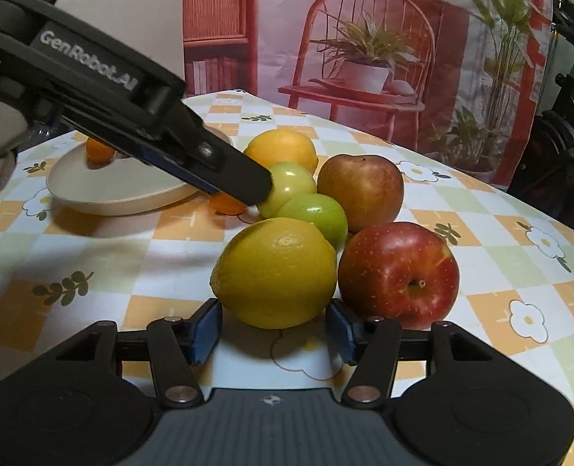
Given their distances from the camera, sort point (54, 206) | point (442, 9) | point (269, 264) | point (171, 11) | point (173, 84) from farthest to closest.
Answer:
point (171, 11) > point (442, 9) > point (54, 206) > point (269, 264) > point (173, 84)

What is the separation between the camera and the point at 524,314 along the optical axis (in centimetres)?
17.3

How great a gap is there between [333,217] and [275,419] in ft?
0.483

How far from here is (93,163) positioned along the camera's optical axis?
0.299 m

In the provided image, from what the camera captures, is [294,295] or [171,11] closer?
[294,295]

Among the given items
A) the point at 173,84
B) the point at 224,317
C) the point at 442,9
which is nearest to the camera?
the point at 173,84

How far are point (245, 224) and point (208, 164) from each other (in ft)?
0.424

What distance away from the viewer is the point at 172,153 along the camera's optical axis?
0.101 metres

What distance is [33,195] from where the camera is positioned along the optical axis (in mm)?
255

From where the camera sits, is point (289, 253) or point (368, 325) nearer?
point (368, 325)

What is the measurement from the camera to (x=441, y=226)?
0.256 meters

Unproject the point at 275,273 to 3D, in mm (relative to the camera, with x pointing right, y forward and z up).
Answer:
(-4, 120, -16)

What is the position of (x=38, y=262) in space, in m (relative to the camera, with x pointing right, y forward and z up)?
(-0.189, 0.181, -0.024)

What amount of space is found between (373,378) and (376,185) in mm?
158

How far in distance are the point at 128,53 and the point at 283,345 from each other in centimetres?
14.6

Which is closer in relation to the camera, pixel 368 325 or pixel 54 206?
pixel 368 325

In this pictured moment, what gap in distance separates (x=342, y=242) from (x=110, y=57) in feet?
0.536

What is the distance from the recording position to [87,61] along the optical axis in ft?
0.201

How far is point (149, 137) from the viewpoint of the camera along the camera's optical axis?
0.082 m

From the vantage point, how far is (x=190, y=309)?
17.0 cm

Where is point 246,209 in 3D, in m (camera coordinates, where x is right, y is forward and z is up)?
(-0.033, 0.250, 0.019)

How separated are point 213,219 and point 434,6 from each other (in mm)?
915

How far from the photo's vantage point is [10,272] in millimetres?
167
